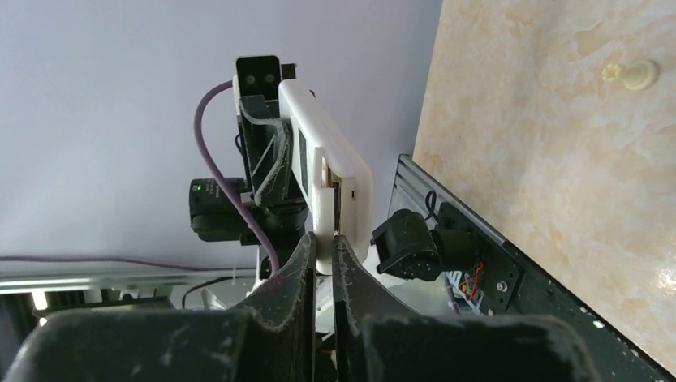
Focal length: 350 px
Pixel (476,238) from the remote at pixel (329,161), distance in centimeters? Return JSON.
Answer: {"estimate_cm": 41.9}
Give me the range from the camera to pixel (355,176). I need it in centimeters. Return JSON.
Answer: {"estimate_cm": 13.6}
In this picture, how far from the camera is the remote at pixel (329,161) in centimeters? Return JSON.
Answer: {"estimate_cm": 14.9}
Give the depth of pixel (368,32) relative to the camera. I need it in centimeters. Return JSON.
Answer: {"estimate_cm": 65.9}
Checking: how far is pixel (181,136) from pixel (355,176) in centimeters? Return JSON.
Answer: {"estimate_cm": 61.5}
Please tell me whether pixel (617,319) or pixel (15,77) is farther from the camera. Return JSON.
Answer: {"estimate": "pixel (15,77)"}
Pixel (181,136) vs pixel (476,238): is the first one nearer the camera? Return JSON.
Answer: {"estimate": false}
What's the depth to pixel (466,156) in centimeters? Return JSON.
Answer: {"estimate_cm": 55.1}
